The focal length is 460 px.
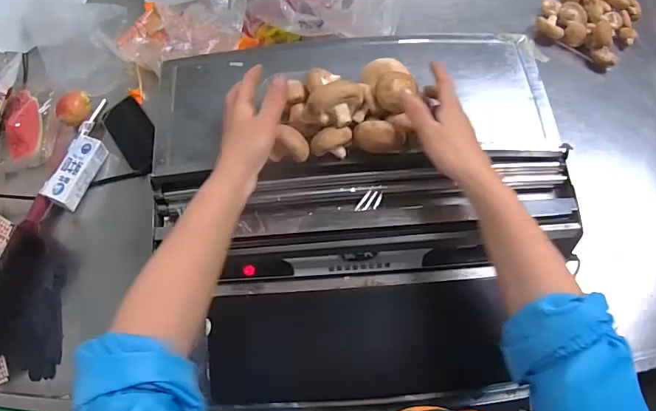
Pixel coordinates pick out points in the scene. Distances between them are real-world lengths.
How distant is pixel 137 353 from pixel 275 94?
0.256 metres

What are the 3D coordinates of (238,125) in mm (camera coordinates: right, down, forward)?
(-82, -75, 415)

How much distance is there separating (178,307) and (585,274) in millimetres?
545

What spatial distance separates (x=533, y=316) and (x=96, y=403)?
0.363 meters

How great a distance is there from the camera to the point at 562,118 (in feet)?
2.358

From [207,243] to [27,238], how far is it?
39.3 cm

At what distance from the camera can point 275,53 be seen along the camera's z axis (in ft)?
1.817

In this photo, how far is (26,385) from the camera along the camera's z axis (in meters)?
0.581

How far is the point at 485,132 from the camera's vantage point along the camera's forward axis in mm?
490

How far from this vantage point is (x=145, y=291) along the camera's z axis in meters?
0.345

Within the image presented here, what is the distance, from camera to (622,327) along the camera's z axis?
1.771ft

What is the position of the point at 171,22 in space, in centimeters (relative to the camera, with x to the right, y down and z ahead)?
(-26.4, -32.8, 71.9)

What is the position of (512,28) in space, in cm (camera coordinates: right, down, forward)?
(35.1, -33.8, 76.4)

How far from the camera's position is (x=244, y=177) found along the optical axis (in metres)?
0.406

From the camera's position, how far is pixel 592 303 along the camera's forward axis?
1.113 ft

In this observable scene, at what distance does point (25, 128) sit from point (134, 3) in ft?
1.201

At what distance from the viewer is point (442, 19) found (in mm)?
756
